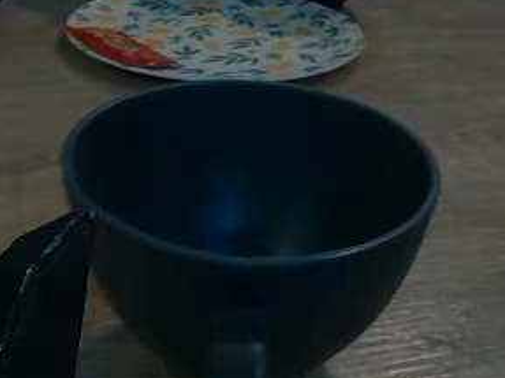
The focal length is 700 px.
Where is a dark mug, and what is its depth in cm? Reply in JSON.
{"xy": [264, 210], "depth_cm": 23.3}
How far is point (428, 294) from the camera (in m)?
0.250
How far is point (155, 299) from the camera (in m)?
0.156
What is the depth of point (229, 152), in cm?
23.2
